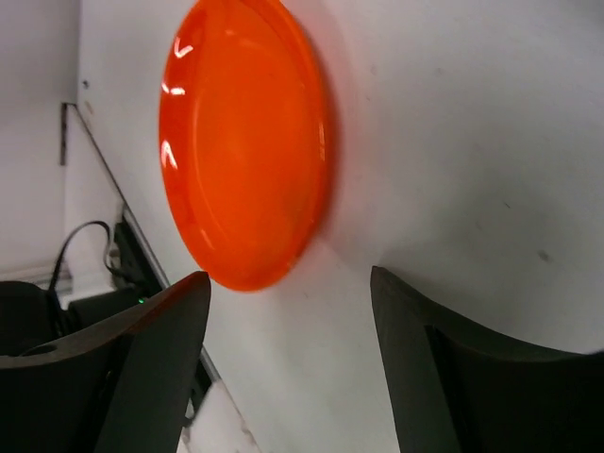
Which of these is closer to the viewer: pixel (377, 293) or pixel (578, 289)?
pixel (578, 289)
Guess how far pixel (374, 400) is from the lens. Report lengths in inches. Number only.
6.3
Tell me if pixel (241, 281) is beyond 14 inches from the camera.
No.
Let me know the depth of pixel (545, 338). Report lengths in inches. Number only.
4.2
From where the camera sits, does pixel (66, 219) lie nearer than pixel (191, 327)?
No.
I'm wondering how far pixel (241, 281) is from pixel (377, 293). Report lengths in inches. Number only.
3.6
